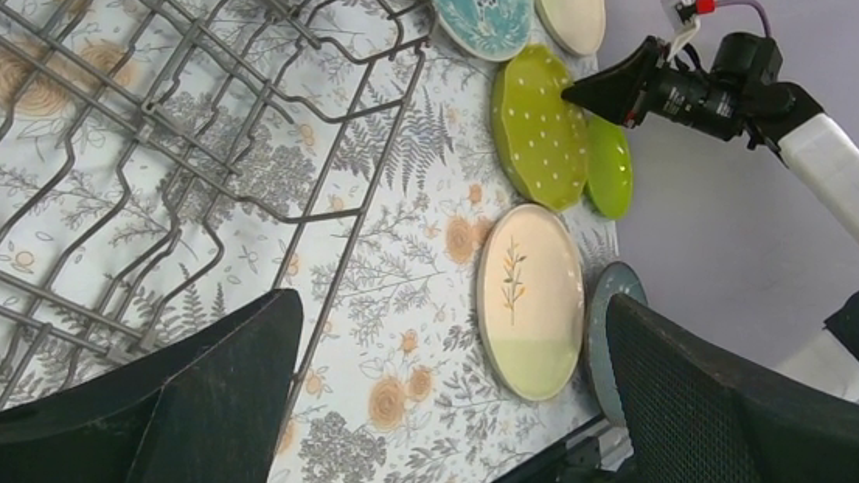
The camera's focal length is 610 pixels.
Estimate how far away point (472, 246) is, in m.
0.602
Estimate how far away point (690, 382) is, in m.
0.093
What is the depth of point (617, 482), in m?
0.614
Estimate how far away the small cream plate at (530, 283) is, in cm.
65.7
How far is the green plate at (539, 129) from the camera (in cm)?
71.0
